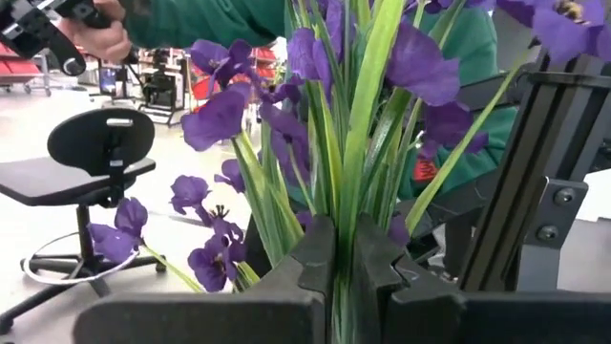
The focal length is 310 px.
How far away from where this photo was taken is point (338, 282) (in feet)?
0.31

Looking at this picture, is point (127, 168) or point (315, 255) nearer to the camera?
point (315, 255)

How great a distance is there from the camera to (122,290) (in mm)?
1546

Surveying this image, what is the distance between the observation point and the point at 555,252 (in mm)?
150

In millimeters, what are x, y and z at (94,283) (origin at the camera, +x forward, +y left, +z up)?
(1461, 1019, -517)

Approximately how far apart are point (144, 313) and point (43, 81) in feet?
23.18

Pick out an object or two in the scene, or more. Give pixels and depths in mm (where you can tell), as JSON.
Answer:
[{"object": "black stool", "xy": [100, 143], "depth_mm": 1204}, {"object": "green sleeve", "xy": [191, 19]}]

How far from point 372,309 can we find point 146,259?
1.91 m

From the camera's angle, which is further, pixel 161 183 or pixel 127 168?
pixel 161 183

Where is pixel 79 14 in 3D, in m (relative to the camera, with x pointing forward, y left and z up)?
(0.458, 0.343, 0.240)

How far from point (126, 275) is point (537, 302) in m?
1.97

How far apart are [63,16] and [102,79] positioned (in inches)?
232.96

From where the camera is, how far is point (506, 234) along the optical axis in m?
0.17

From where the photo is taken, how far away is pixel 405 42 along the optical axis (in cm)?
9.6

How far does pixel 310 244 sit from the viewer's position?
81 millimetres

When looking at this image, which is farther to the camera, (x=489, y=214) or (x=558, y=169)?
(x=489, y=214)

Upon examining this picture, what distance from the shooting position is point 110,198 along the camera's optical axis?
1.32 m

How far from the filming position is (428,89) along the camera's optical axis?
9.9 centimetres
